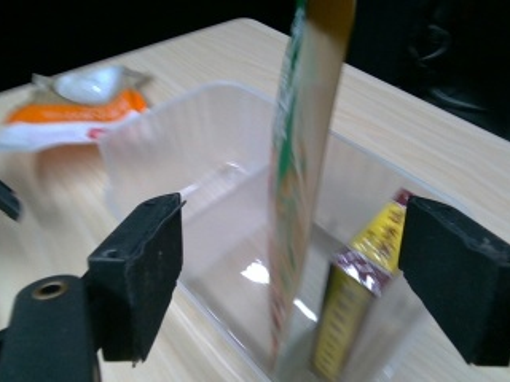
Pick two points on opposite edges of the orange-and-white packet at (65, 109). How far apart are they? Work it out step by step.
Actual size ≈ 13.9 cm
Opposite edges: (8, 116), (145, 100)
Size in the image = √((145 − 8)² + (116 − 100)²) = 138 px
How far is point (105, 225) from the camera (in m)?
0.31
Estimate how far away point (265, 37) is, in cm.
57.3
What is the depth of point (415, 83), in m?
1.53
